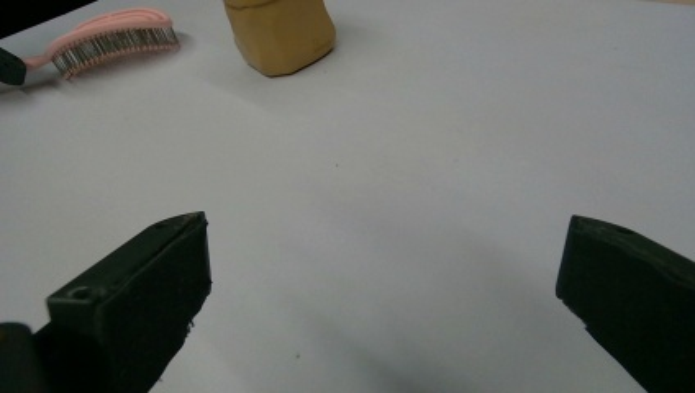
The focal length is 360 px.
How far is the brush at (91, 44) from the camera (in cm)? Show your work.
Actual span ≈ 14.3 cm
Edge pixels: (24, 63), (171, 23)
Apparent span = √((171 − 24)² + (63 − 23)²) = 152 px
Distance from the camera = focal length × actual span ÷ apparent span = 360 × 14.3 ÷ 152 = 33.9 cm
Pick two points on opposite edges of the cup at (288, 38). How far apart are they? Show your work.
Actual span ≈ 8.2 cm
Edge pixels: (235, 38), (335, 38)
Apparent span = 335 − 235 = 100 px
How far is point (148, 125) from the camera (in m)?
0.28
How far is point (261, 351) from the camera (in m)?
0.15
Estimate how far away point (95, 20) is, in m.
0.36
